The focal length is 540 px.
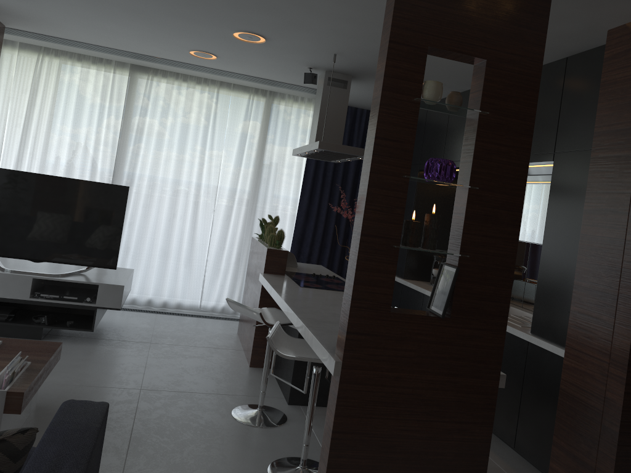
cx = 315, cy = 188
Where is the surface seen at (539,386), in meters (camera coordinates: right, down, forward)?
(1.35, 1.20, 3.29)

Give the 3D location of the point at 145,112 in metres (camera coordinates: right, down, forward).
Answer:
(-1.82, -0.81, 5.80)

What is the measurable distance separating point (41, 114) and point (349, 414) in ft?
15.9

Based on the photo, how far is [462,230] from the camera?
233cm

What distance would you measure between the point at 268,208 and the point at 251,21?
2.82 m

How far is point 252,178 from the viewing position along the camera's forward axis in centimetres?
614

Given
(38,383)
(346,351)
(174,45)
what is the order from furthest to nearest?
(174,45), (38,383), (346,351)

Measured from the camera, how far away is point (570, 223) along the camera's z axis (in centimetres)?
324

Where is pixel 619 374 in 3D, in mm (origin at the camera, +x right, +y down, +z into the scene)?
(1431, 877, 2561)

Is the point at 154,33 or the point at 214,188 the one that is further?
the point at 214,188

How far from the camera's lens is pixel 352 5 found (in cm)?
317

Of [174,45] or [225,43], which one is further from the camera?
[174,45]

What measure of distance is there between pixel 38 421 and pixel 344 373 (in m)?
1.83

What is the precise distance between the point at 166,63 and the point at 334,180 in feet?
7.38

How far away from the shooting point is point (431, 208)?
7.68ft

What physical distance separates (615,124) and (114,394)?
332cm

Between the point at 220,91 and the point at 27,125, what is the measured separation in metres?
2.00

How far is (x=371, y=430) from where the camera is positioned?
2.23 meters

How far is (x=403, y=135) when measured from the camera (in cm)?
226

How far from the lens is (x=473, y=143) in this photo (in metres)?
2.35

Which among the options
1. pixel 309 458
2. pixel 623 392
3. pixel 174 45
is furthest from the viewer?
pixel 174 45

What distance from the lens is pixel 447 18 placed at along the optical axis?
2.30 m
